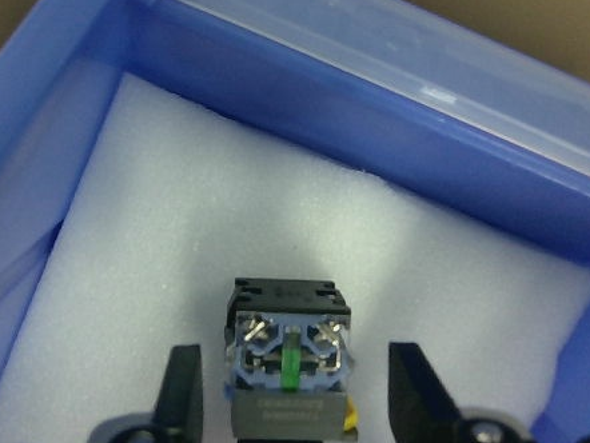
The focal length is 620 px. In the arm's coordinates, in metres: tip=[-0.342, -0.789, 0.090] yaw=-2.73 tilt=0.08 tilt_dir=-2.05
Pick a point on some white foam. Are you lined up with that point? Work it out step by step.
White foam: pixel (152, 236)
Going straight down, the gripper lands at: (291, 370)
Error right in the picture ~ -0.038 m
Error up in the picture ~ 0.030 m
Picture right, in the arm's axes = (cos(yaw), sin(yaw)) = (cos(-2.73), sin(-2.73)) = (-0.916, -0.400)
Picture up, in the arm's axes = (-sin(yaw), cos(yaw)) = (0.400, -0.916)
Move = error right * picture right + error up * picture up = -0.038 * (-0.916, -0.400) + 0.030 * (0.400, -0.916) = (0.047, -0.012) m
Target = tip + move = (-0.342, -0.789) + (0.047, -0.012) = (-0.295, -0.801) m
Distance to move = sqrt(0.047**2 + (-0.012)**2) = 0.049 m
Lined up (within 0.02 m)? 0.049 >= 0.02, so no
